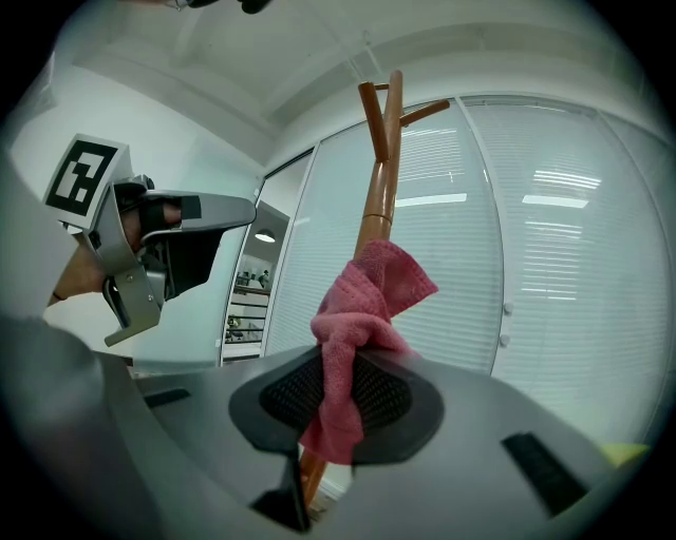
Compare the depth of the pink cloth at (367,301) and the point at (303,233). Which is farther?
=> the point at (303,233)
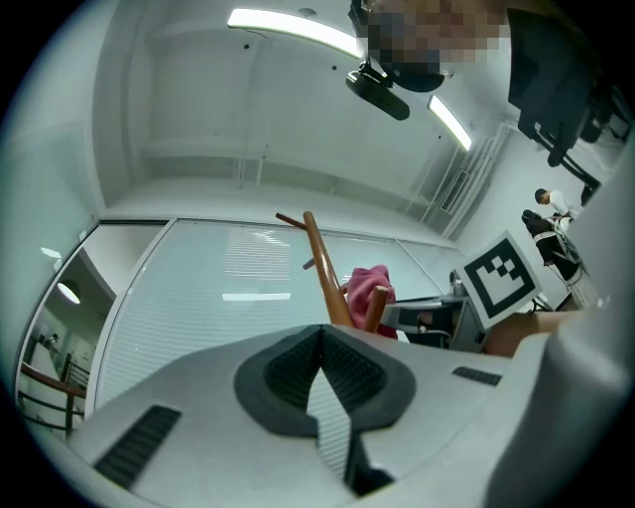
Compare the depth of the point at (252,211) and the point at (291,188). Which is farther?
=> the point at (291,188)
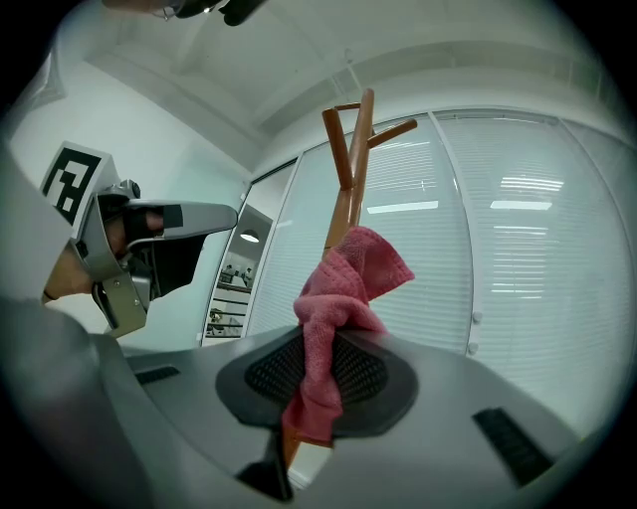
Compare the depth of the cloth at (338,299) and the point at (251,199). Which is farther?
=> the point at (251,199)
